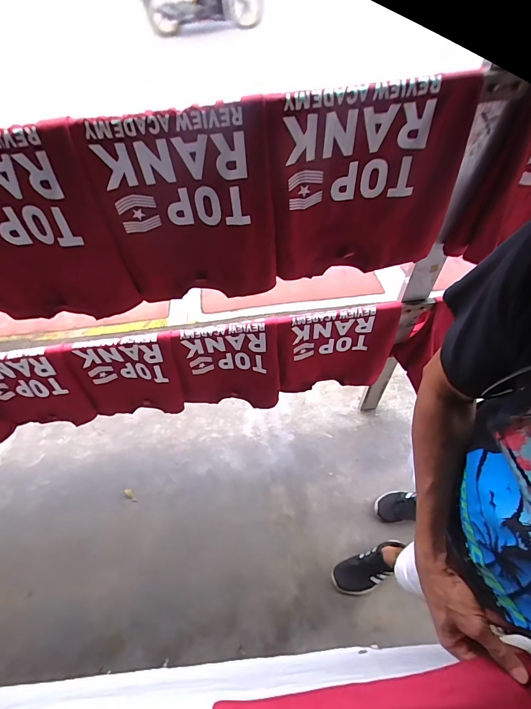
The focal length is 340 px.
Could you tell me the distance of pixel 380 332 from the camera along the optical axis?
3.308 feet

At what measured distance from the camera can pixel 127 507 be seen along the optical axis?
1290 mm

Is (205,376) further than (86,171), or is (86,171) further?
(205,376)

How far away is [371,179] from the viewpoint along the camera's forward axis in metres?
0.609

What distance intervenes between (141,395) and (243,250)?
651 mm

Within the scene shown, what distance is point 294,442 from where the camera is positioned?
1477mm

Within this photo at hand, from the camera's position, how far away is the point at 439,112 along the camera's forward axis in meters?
0.541

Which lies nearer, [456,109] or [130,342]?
[456,109]

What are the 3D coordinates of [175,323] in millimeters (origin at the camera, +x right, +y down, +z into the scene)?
(-531, -180, 1980)

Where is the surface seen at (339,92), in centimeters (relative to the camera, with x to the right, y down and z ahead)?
(10.8, -38.2, 49.1)

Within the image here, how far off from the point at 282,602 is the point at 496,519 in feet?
3.486

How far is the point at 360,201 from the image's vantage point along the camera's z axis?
2.087 feet

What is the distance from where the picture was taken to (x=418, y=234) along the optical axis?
2.303 feet

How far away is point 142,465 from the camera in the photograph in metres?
1.432

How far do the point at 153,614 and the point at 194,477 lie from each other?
0.451 m

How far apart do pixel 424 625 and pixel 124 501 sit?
1.146 m

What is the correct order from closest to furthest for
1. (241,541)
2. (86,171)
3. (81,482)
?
1. (86,171)
2. (241,541)
3. (81,482)

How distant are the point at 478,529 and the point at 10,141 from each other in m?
0.792

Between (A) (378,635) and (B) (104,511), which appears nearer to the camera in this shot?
(A) (378,635)

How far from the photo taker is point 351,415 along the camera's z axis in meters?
1.548

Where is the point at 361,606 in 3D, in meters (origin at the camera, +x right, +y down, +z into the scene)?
(0.331, 0.862, 1.154)

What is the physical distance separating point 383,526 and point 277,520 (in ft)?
1.311

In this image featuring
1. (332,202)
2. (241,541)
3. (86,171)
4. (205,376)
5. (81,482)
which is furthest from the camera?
(81,482)
